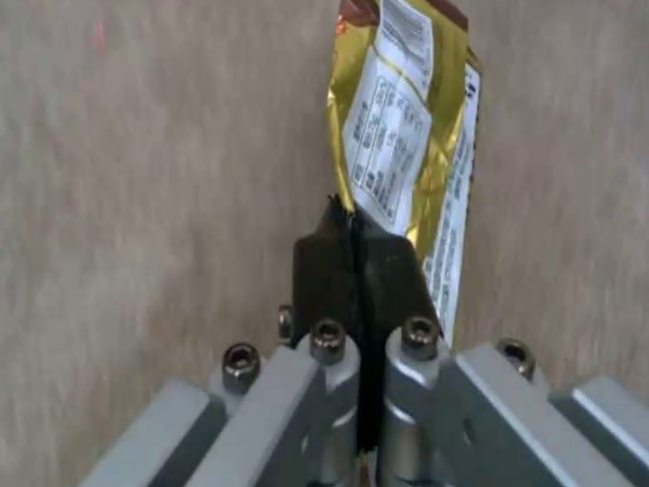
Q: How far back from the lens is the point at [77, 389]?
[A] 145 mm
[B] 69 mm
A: A
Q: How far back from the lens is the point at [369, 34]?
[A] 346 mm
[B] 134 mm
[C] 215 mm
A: B
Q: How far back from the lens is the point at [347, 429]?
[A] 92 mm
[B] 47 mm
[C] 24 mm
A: A
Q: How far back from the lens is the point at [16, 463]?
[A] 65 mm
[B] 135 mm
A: B
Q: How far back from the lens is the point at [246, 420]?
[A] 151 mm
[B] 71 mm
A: B
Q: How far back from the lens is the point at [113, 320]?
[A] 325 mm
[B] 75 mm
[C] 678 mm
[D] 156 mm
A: D
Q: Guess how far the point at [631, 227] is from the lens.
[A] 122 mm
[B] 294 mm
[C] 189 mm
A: C
